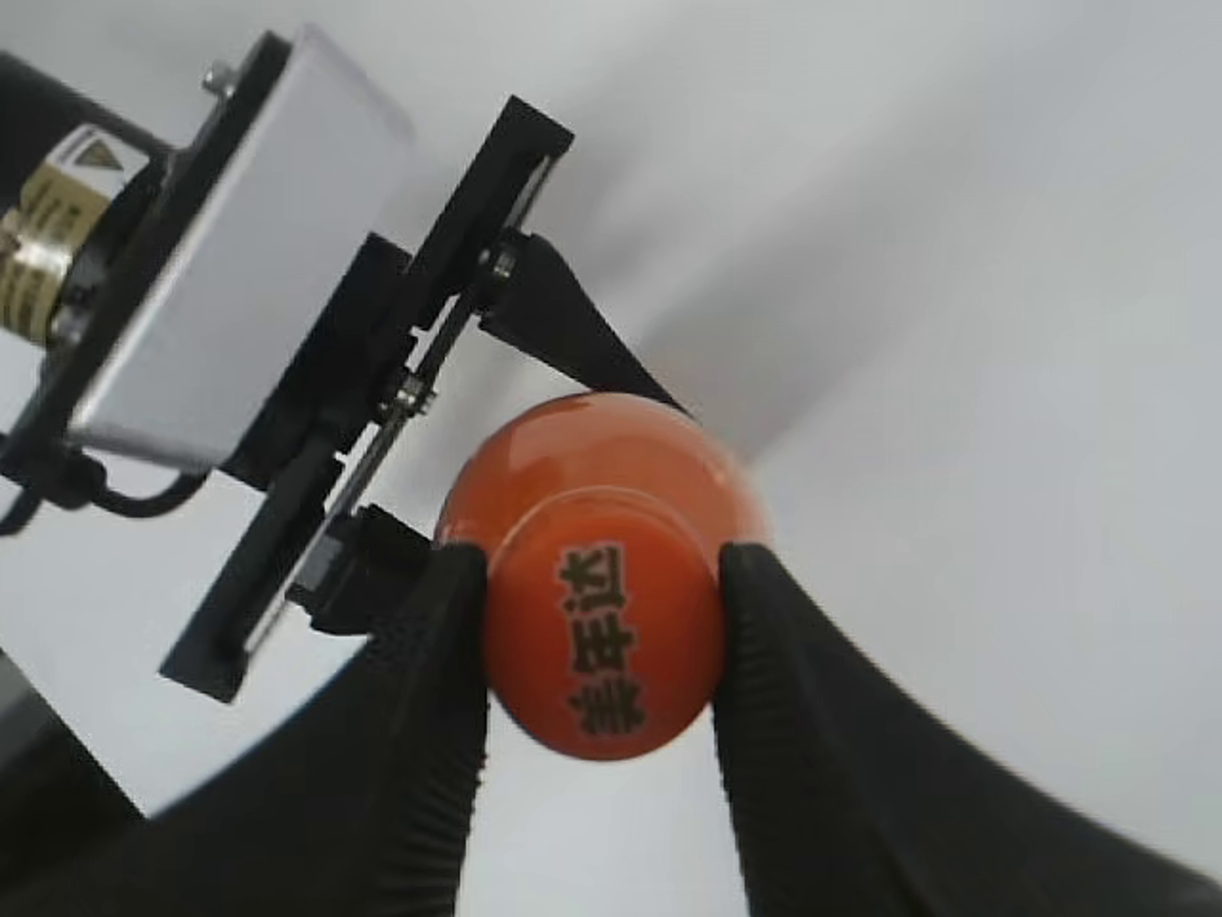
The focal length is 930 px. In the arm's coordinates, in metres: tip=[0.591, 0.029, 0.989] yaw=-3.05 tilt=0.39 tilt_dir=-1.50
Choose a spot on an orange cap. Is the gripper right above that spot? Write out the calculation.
Orange cap: at (606, 652)
Where the gripper would land: (606, 620)
Gap right in the image ≈ 0.000 m
Gap up in the image ≈ 0.000 m
Image right, in the arm's axes = (cos(yaw), sin(yaw)) = (cos(-3.05), sin(-3.05)) = (-0.996, -0.091)
Image up, in the arm's axes = (-sin(yaw), cos(yaw)) = (0.091, -0.996)
Move = gap right * image right + gap up * image up = 0.000 * (-0.996, -0.091) + 0.000 * (0.091, -0.996) = (0.000, 0.000) m
New position = tip + move = (0.591, 0.029) + (0.000, 0.000) = (0.591, 0.029) m
Distance to move = sqrt(0.000^2 + 0.000^2) = 0.000 m
Lined up (within 0.02 m)? 0.000 < 0.02, so yes
